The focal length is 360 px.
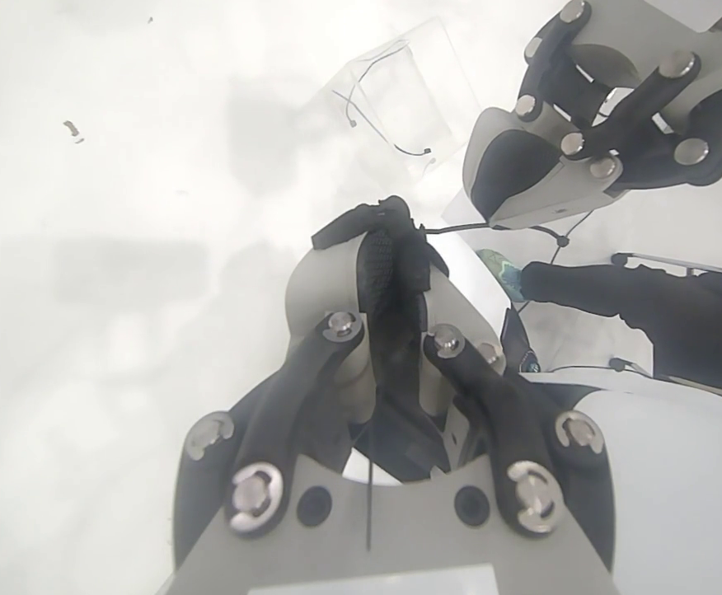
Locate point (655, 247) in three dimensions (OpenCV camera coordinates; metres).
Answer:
(1.504, -0.257, 1.685)

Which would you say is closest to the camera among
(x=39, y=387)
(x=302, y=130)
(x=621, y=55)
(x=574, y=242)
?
(x=621, y=55)

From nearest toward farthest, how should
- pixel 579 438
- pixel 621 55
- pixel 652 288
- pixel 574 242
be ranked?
pixel 579 438 → pixel 621 55 → pixel 652 288 → pixel 574 242

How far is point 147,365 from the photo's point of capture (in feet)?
0.803

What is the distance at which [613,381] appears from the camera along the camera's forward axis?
0.373 meters

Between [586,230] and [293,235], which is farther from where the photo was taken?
[586,230]

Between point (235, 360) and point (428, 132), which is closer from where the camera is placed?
point (235, 360)

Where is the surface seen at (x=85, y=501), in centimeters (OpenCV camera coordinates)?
(-15.1, 10.9, 24.5)

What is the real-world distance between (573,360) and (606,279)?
2.291 ft

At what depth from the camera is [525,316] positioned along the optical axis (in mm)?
1345

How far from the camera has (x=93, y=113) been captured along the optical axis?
0.683ft

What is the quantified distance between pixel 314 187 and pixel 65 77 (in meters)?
0.145

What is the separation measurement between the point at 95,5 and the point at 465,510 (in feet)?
0.940

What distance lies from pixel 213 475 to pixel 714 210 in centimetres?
293.2

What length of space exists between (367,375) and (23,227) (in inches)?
8.36

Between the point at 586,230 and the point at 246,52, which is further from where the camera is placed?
the point at 586,230

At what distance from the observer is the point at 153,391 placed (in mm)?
249

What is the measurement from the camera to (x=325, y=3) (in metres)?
0.244

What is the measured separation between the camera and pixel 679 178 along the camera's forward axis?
0.323 feet

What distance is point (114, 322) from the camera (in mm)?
233

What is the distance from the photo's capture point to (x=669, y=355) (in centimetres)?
93.9

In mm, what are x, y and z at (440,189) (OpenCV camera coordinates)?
(74, -100, 315)

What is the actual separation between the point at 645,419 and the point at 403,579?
0.333 m
